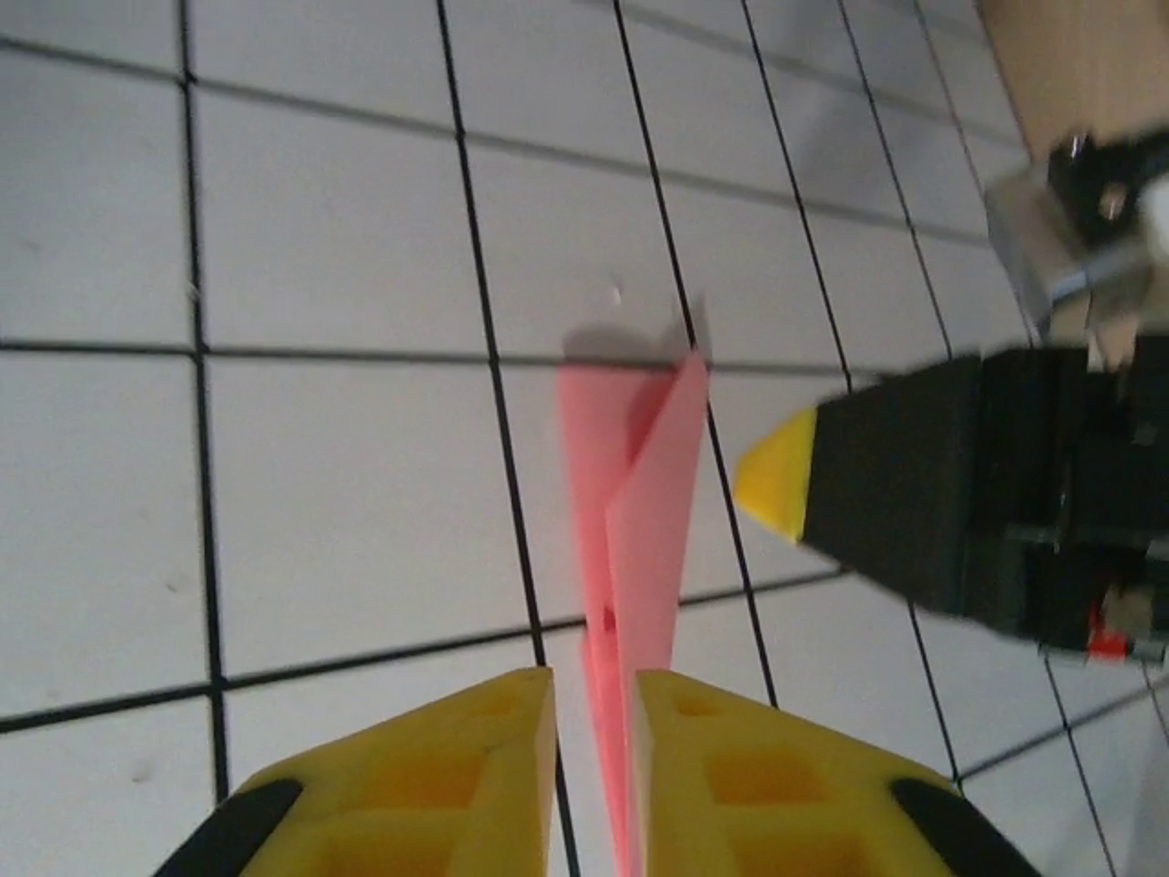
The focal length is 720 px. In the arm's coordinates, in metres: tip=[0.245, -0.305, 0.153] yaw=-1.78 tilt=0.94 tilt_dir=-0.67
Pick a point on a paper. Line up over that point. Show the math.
Paper: pixel (631, 424)
Where the gripper would land: (331, 706)
Offset right in the image ≈ 0.107 m
Offset up in the image ≈ 0.109 m
Image right, in the arm's axes = (cos(yaw), sin(yaw)) = (cos(-1.78), sin(-1.78)) = (-0.208, -0.978)
Image up, in the arm's axes = (-sin(yaw), cos(yaw)) = (0.978, -0.208)
Move = offset right × image right + offset up × image up = 0.107 × (-0.208, -0.978) + 0.109 × (0.978, -0.208) = (0.084, -0.127) m
Goal = tip + move = (0.245, -0.305) + (0.084, -0.127) = (0.329, -0.432) m
Distance to move = √(0.084² + (-0.127)²) = 0.152 m
Lined up before moving (within 0.02 m)? 0.152 ≥ 0.02, so no
